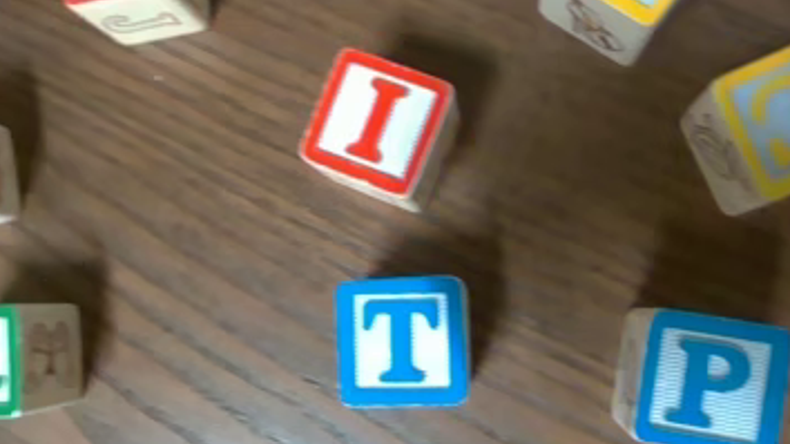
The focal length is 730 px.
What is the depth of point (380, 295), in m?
0.172
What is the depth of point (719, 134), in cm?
16.5
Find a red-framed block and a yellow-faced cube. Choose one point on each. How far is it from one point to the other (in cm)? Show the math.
Red-framed block: at (380, 132), depth ≈ 17.3 cm
Yellow-faced cube: at (786, 126), depth ≈ 15.6 cm
Offset in the image plane ≈ 8.8 cm
Depth offset = 17.3 - 15.6 = 1.7 cm
Total distance = sqrt(offset in the image plane^2 + depth offset^2) = sqrt(8.8^2 + 1.7^2) = 9.0 cm
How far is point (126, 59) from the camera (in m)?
0.219
